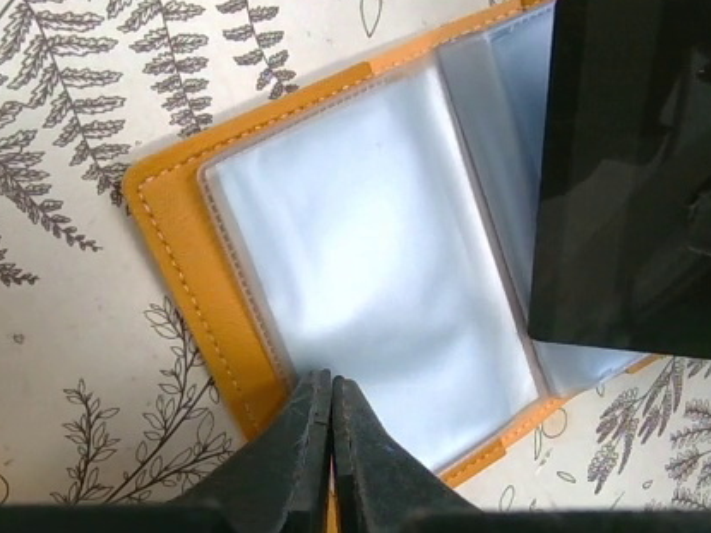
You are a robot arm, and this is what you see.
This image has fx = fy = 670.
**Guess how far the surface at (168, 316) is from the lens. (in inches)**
About 5.4 in

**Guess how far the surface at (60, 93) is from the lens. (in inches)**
About 4.9 in

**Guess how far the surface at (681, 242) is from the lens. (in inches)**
About 5.8 in

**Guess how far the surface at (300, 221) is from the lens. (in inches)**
About 5.7 in

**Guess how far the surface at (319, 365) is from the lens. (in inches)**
About 5.9 in

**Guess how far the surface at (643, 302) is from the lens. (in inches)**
About 6.2 in

